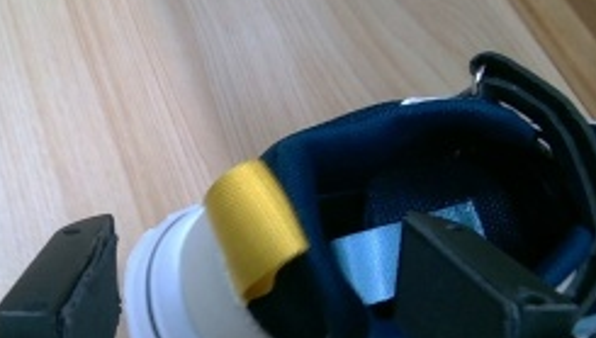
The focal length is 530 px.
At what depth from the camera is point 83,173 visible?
20.8 centimetres

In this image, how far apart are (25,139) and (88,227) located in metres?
0.143

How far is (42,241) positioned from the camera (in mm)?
191

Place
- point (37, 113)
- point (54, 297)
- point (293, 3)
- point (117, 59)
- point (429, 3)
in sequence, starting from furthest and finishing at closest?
point (429, 3)
point (293, 3)
point (117, 59)
point (37, 113)
point (54, 297)

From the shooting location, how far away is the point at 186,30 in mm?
252

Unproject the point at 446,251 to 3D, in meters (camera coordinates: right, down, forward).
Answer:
(0.023, 0.013, 0.087)

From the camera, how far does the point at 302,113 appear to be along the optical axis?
0.248 metres

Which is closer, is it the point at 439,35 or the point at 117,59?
the point at 117,59

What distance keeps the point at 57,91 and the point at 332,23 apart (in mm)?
138

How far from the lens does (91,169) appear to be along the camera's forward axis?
0.689 ft

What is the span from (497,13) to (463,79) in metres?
0.052

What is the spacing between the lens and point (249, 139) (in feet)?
0.770

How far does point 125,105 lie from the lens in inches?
8.93

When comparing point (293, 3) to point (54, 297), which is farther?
point (293, 3)

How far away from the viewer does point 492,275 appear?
0.080 m

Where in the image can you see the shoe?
[366, 263]

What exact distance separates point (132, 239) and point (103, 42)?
97 mm

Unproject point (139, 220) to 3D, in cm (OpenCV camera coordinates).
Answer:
(-6.4, 2.1, 20.6)
